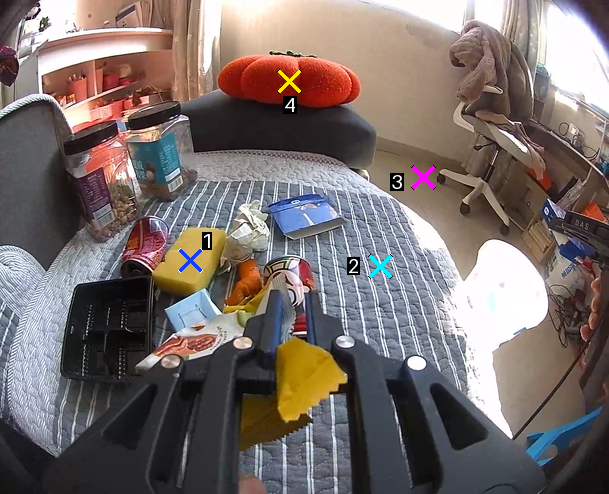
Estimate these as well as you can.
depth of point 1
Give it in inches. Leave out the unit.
9
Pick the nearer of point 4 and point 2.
point 2
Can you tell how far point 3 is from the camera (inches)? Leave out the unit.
48
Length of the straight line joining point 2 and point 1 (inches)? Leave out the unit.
9
